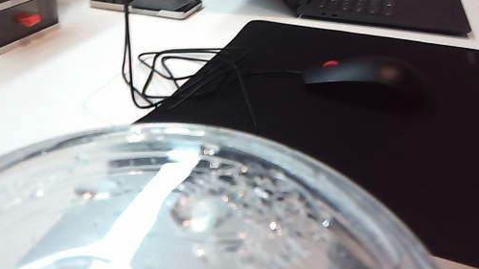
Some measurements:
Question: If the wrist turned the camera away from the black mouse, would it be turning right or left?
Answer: left

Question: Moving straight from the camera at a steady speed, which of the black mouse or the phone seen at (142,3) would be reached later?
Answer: the phone

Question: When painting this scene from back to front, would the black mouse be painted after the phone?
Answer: yes

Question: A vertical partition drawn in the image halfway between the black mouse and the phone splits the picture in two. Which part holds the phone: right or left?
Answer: left

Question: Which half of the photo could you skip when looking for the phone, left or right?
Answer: right

